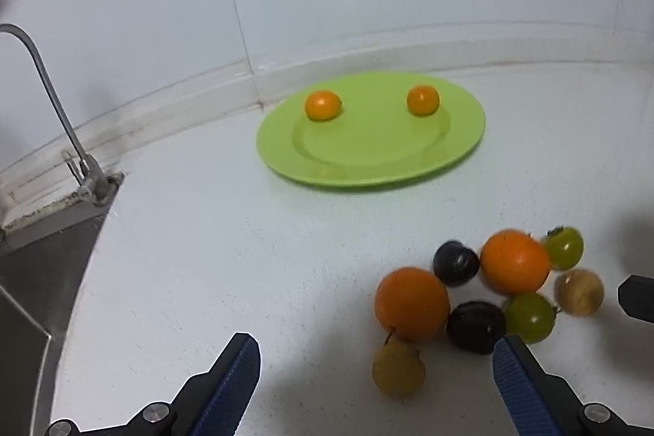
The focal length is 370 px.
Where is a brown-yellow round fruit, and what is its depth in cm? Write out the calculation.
Pixel: (398, 372)
Endpoints: (377, 387), (418, 352)
Span in pixels = √((418 - 377)² + (387 - 352)²) = 54 px
Physical span ≈ 2.6 cm
Depth = focal length · physical span / span in pixels = 370 · 2.6 / 54 = 17.8 cm
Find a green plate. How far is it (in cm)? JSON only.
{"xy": [375, 144], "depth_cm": 32.7}
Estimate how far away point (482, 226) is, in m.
0.249
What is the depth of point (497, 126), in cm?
34.0
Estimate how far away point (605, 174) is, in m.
0.278
